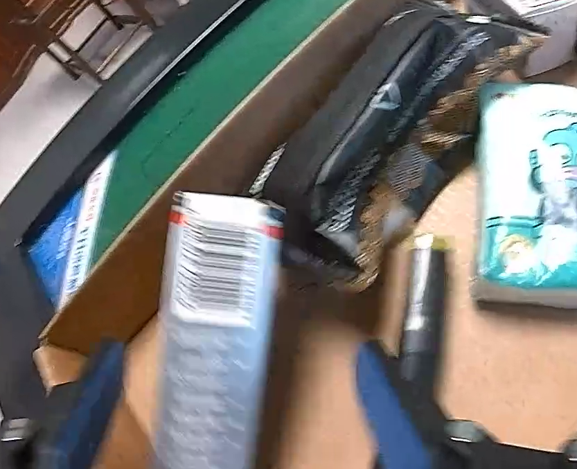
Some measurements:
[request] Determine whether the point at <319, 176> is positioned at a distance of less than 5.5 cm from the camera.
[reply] No
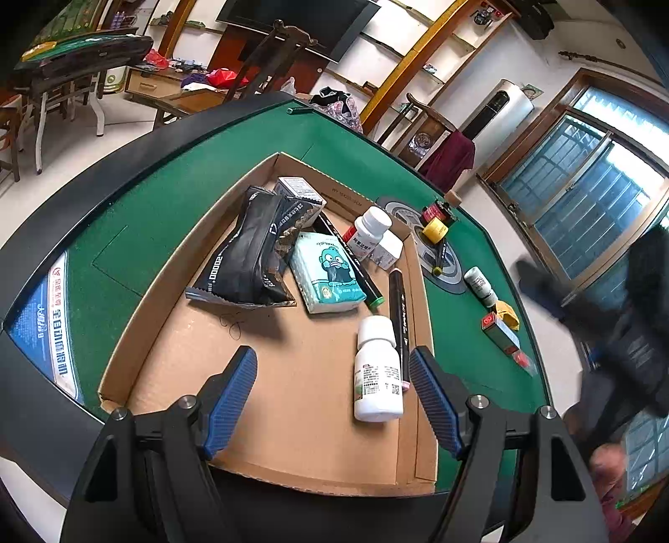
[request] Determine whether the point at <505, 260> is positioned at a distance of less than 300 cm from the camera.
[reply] Yes
